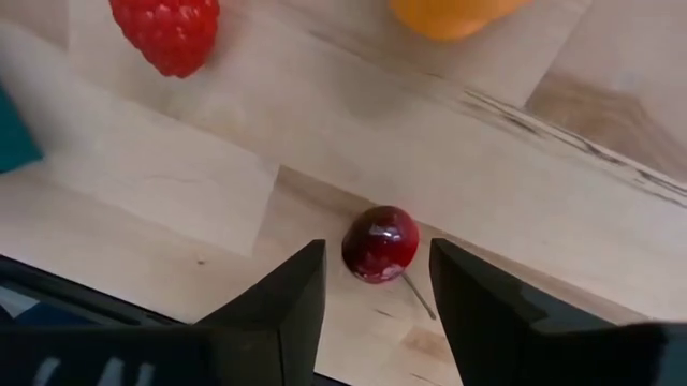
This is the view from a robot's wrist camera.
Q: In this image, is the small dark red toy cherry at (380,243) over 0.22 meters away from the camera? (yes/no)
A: No
